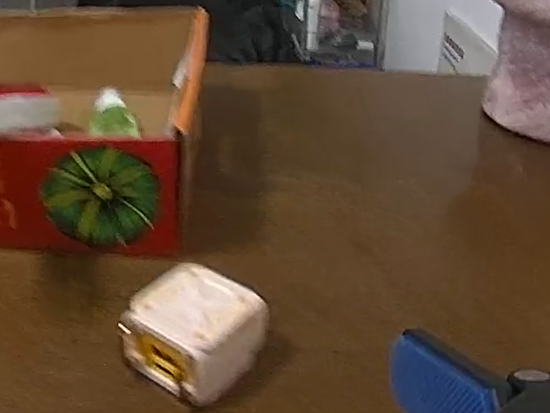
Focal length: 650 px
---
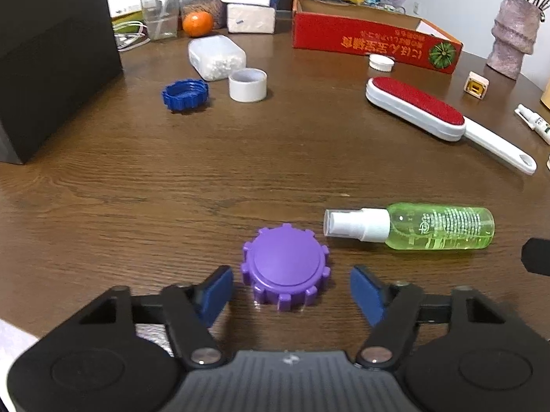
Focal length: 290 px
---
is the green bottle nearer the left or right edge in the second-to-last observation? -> Left.
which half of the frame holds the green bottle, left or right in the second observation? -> Right.
